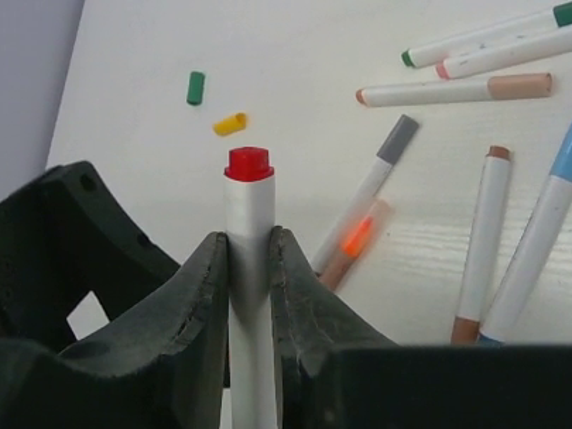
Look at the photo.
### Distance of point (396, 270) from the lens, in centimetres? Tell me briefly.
Point (396, 270) is at a depth of 33.3 centimetres.

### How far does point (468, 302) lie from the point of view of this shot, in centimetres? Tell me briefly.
From the lens, point (468, 302) is about 29.3 centimetres away.

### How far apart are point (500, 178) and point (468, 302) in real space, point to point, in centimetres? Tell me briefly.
Measured in 3D, the distance from point (500, 178) to point (468, 302) is 6.7 centimetres.

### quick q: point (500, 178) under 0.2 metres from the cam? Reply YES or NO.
NO

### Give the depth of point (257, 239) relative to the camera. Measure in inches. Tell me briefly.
From the viewpoint of this photo, point (257, 239) is 5.6 inches away.

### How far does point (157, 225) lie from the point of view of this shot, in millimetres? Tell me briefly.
The depth of point (157, 225) is 516 millimetres.

